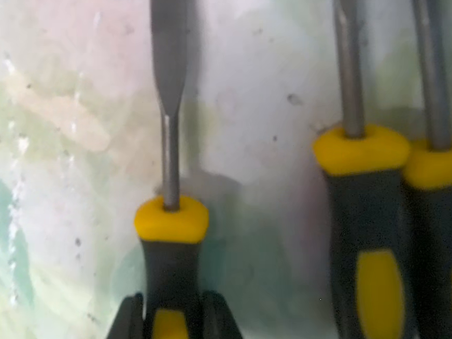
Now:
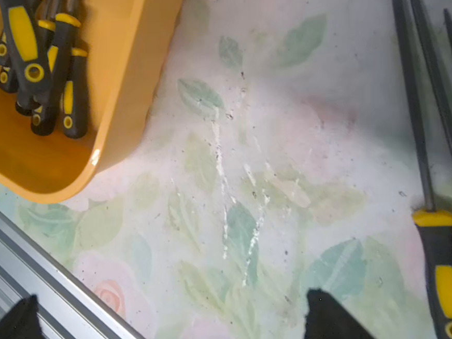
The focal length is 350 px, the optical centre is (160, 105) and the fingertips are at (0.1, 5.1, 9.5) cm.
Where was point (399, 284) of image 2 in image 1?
[282, 273]
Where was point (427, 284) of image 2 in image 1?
[334, 274]
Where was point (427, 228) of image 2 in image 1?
[347, 177]
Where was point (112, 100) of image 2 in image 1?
out of view
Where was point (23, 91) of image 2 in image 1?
out of view
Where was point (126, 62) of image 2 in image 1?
out of view
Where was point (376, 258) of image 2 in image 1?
[242, 233]
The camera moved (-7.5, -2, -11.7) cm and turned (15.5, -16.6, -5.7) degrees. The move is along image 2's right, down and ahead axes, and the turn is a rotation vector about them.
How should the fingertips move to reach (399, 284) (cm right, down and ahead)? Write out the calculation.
In image 1: (282, 273)
Lens distortion: small
Corrected for the turn = (282, 273) rotated by (-15.5, 16.6, 5.7) degrees = (428, 484)
Shift in y = 484 − 284 = 200 px
Pixels from centre = 484 − 105 = 379 px
Depth = (focal length × move down − pixels from centre × move ahead) / shift = (350 × (-2) − 379 × (-11.7)) / 200 = (-700 − (-4434.3)) / 200 = 3734.3 / 200 = 18.7 cm
Right of the camera ≈ 12.8 cm
Down from the camera ≈ 8.9 cm
Offset = (right, down, depth) − fingertips = (12.8, 8.9, 18.7) − (0.1, 5.1, 9.5) = (12.7, 3.8, 9.2) cm
Is that point where the fingertips would close? no
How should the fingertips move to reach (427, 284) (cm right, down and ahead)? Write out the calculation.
In image 1: (334, 274)
Lens distortion: small
Corrected for the turn = (334, 274) rotated by (-15.5, 16.6, 5.7) degrees = (521, 516)
Shift in y = 516 − 284 = 232 px
Pixels from centre = 516 − 105 = 411 px
Depth = (focal length × move down − pixels from centre × move ahead) / shift = (350 × (-2) − 411 × (-11.7)) / 232 = (-700 − (-4808.7)) / 232 = 4108.7 / 232 = 17.7 cm
Right of the camera ≈ 13.5 cm
Down from the camera ≈ 8.4 cm
Offset = (right, down, depth) − fingertips = (13.5, 8.4, 17.7) − (0.1, 5.1, 9.5) = (13.4, 3.3, 8.2) cm
Is that point where the fingertips would close? no
